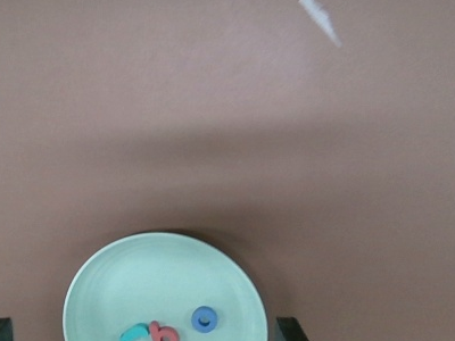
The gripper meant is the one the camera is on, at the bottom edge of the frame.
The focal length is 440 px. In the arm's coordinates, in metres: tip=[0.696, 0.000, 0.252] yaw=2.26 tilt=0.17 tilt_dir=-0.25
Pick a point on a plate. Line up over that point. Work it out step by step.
Plate: pixel (148, 277)
Spot straight below the gripper: (199, 175)
Error right in the image: about -0.050 m
Error up in the image: about -0.103 m
Image right, in the arm's axes = (cos(yaw), sin(yaw)) = (cos(2.26), sin(2.26)) = (-0.636, 0.772)
Image up, in the arm's axes = (-sin(yaw), cos(yaw)) = (-0.772, -0.636)
Move = error right * image right + error up * image up = -0.050 * (-0.636, 0.772) + (-0.103) * (-0.772, -0.636) = (0.111, 0.027) m
Target = tip + move = (0.696, 0.000) + (0.111, 0.027) = (0.807, 0.027) m
Distance to move = sqrt(0.111^2 + 0.027^2) = 0.114 m
Lined up already (within 0.02 m)? 0.114 >= 0.02, so no
